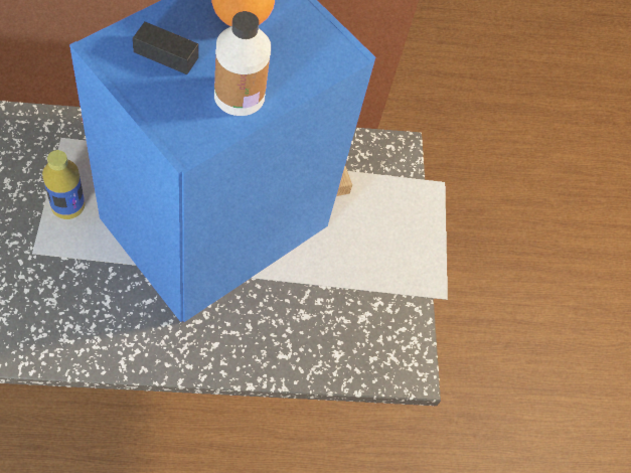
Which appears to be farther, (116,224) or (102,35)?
(116,224)

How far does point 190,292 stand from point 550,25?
1.82 meters

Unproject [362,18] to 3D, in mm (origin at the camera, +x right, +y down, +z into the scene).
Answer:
(99, -458, 1830)

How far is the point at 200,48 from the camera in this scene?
43.52 inches

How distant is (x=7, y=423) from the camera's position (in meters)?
1.91

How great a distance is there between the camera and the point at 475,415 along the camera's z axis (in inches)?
81.06

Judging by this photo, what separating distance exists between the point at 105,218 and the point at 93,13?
0.60 meters

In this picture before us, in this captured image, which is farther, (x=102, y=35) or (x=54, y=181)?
(x=54, y=181)

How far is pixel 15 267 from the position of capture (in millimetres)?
1398

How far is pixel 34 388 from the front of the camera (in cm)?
195.1

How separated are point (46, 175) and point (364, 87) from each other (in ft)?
1.76

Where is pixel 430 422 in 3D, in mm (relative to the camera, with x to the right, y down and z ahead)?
(265, 430, 2036)

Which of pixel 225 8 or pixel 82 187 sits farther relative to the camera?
pixel 82 187

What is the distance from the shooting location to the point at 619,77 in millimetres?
2635

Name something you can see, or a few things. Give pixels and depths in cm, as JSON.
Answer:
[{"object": "box", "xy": [165, 47], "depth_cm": 106.3}, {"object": "bottle", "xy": [63, 186], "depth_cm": 136.5}]

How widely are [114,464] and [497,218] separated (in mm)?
1158

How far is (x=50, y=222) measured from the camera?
56.84 inches

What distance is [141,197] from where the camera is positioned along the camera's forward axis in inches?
46.85
